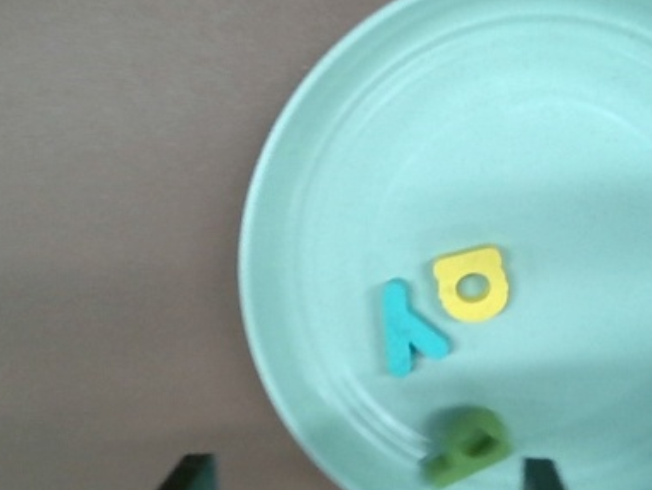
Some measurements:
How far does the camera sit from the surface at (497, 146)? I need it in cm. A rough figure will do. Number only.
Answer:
22
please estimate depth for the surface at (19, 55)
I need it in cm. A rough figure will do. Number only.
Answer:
25
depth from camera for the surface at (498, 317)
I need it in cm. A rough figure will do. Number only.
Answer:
23
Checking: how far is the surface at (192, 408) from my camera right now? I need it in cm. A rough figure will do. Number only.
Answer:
26
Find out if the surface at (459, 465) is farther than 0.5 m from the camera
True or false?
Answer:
false
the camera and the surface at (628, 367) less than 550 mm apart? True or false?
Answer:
true
